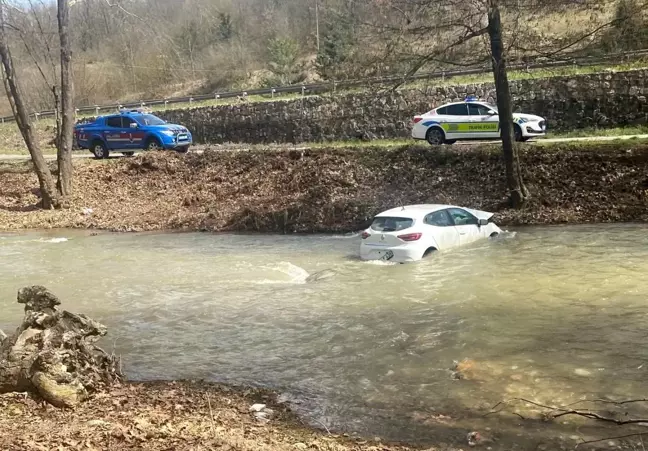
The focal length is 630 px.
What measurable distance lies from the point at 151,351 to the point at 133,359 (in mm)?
398

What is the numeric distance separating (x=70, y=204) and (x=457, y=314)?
1923cm

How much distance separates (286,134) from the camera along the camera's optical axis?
34.5 metres

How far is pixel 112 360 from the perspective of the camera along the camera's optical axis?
7355mm

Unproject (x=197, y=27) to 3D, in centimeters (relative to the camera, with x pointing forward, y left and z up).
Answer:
(5781, 1165, 1824)

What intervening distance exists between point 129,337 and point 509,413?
240 inches

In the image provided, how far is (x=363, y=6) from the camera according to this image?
16.6 m

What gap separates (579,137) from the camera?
23.2 m

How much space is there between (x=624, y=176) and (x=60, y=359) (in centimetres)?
1644

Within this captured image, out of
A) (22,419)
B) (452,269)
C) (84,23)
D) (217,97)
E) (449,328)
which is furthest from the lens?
(217,97)

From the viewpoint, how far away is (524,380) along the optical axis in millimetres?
7059

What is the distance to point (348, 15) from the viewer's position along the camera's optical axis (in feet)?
58.2

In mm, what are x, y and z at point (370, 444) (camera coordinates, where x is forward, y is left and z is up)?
(5707, -423, -1991)

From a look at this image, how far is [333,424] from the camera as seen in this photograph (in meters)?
6.32

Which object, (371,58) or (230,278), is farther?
(371,58)

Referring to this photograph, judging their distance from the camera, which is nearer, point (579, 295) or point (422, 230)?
point (579, 295)

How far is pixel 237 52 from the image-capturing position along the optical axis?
58.0m

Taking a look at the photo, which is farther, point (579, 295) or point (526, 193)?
point (526, 193)

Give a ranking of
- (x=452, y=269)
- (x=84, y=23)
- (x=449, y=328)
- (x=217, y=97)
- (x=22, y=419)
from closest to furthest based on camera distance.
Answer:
(x=22, y=419) → (x=449, y=328) → (x=452, y=269) → (x=84, y=23) → (x=217, y=97)

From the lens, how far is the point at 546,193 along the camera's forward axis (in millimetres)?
18656

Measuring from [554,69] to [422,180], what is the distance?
12.2m

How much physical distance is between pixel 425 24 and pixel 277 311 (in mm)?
9712

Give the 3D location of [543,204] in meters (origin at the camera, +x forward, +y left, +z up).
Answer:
(18.34, -6.42, 0.61)
